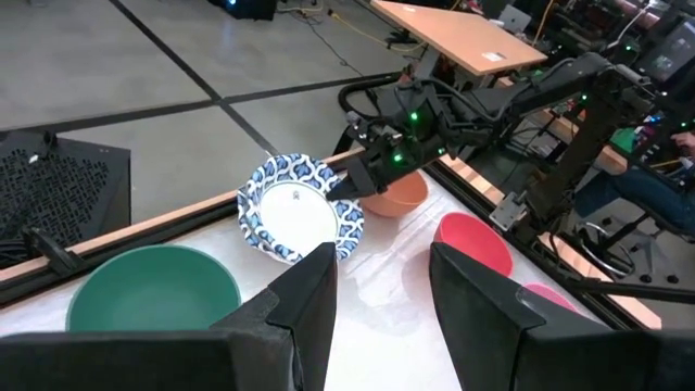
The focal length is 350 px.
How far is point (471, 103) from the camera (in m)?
0.489
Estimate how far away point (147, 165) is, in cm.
161.4
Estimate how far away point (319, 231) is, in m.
0.579
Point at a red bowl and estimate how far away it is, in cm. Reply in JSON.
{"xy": [464, 232], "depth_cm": 69.3}
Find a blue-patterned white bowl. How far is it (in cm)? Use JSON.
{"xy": [310, 221], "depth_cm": 58.7}
